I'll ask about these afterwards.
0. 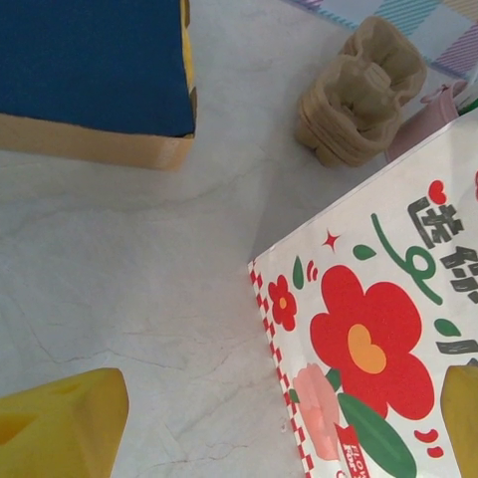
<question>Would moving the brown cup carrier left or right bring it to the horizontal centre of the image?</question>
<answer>Left</answer>
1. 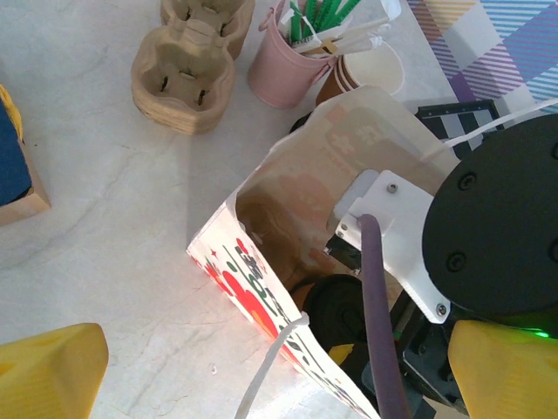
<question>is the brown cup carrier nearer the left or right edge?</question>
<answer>Left</answer>
